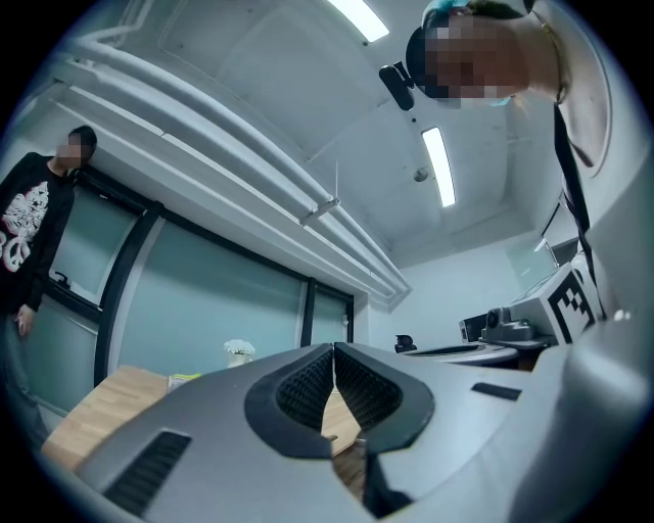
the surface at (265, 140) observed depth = 27.6 inches
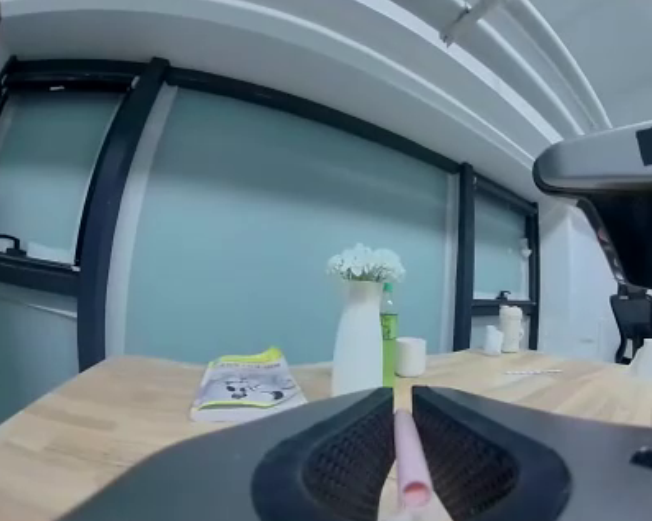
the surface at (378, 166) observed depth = 46.7 inches
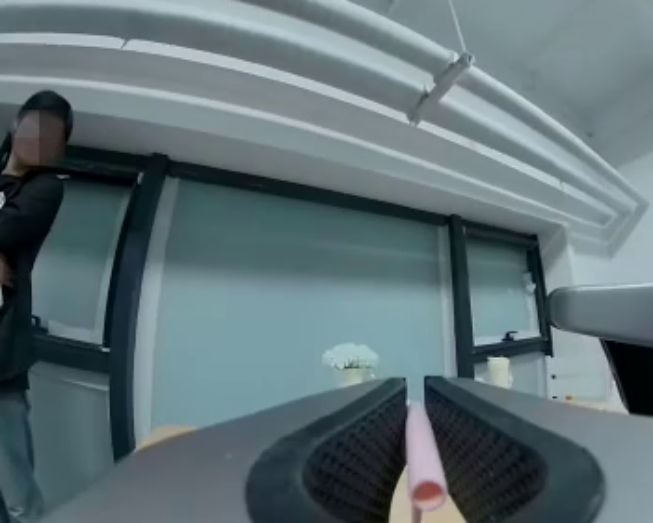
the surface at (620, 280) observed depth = 66.4 inches
